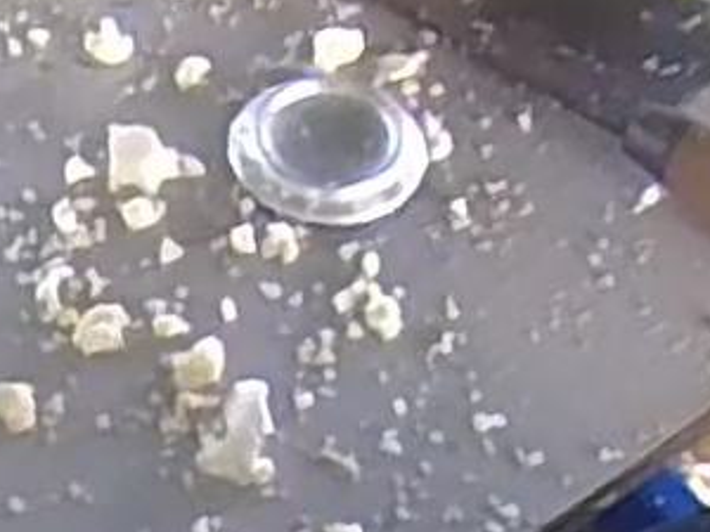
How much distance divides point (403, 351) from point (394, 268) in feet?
0.102

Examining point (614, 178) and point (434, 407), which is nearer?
point (434, 407)

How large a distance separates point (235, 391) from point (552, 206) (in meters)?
0.131

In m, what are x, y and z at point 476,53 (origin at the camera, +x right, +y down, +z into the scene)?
(0.041, -0.072, 0.589)

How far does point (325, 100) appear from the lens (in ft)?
1.848

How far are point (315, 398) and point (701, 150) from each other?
148mm

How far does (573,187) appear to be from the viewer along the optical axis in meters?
0.562

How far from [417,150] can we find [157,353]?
0.116 metres

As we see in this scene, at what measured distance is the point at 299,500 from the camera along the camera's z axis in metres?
0.478

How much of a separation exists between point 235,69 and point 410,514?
0.179 meters

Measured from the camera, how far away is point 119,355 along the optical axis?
0.499 meters

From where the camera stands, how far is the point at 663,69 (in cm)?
58.6

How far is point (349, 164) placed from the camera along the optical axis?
1.809ft

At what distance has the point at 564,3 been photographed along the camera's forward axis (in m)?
0.603

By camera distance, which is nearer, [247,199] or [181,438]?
[181,438]

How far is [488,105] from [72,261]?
0.509 ft

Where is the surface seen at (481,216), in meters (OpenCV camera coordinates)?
(0.040, -0.016, 0.550)

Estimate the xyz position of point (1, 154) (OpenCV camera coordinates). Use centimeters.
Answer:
(-11.3, -3.6, 54.4)

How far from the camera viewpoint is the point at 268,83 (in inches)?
22.57

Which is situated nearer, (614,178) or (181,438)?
(181,438)

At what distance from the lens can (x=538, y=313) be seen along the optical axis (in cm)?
52.9
